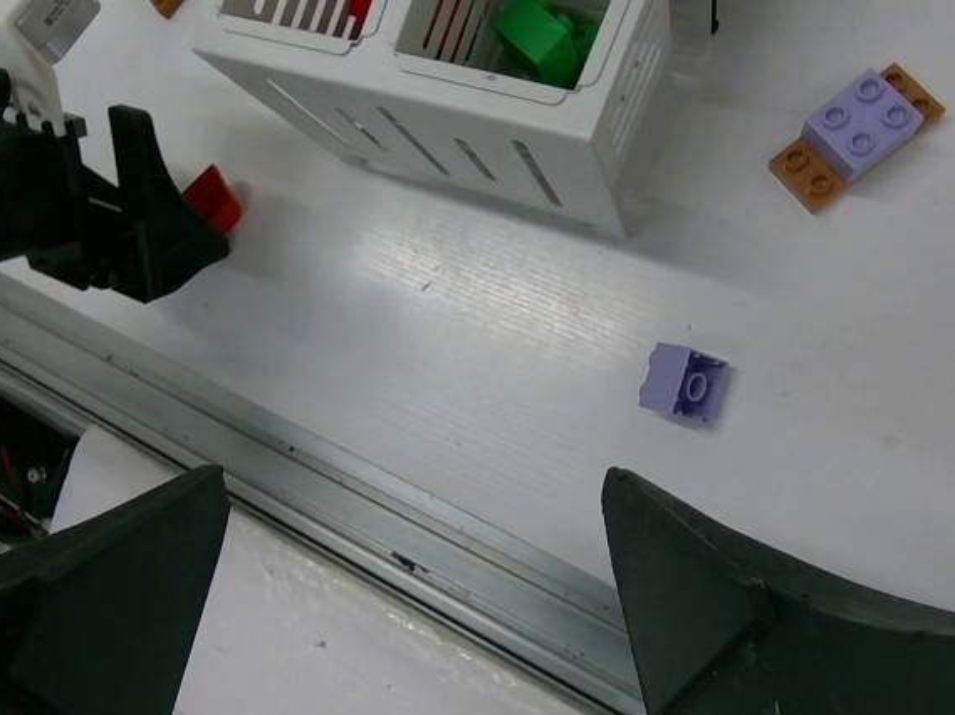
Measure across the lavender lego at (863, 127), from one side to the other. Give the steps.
Actual size ≈ 3.3 cm
Edge pixels: (838, 95), (885, 155)
Size in the image = √((885 - 838)² + (155 - 95)²) = 76 px
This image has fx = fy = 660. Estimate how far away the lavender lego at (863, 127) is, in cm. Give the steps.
Distance from the camera = focal length · actual size / size in the image = 660 · 3.3 / 76 = 28.7 cm
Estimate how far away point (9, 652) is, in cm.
7.6
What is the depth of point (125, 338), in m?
0.472
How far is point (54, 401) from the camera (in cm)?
49.5
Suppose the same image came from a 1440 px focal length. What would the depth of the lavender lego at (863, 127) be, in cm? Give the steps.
Distance from the camera = focal length · actual size / size in the image = 1440 · 3.3 / 76 = 62.5 cm
